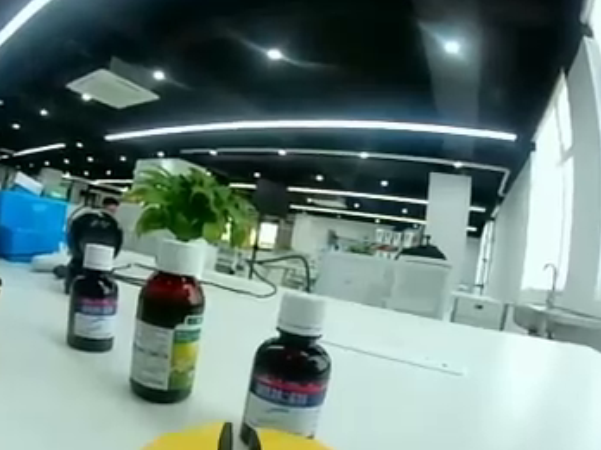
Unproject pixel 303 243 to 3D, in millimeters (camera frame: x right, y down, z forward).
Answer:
(39, 264, 5083)

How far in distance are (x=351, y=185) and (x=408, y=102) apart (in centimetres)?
207.6

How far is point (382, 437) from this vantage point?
232mm

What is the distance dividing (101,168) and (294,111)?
3.120 meters

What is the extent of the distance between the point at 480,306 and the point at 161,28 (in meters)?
3.718

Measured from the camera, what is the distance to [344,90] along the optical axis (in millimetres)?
3713

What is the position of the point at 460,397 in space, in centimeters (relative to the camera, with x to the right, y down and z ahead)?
(17.9, 18.1, 33.7)

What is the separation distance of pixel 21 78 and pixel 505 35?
5.644 meters

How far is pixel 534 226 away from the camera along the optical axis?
3.449 m

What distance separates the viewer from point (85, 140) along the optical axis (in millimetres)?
4969

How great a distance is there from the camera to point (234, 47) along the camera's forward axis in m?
3.221

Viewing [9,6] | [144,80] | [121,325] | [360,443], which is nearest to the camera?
[360,443]

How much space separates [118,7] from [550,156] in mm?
4424

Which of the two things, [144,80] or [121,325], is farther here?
[144,80]

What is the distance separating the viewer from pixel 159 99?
4.238 m

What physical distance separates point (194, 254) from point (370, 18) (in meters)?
3.022

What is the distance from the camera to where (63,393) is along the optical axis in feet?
0.621

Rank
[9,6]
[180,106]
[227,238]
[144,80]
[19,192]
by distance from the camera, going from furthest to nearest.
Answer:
[180,106] → [144,80] → [9,6] → [227,238] → [19,192]

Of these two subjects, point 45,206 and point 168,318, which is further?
point 45,206

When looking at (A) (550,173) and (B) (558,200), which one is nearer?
(B) (558,200)

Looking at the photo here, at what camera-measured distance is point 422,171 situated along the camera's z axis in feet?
17.427

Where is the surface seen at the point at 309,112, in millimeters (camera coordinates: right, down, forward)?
(138, -1366, 4306)

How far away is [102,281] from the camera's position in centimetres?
29.2
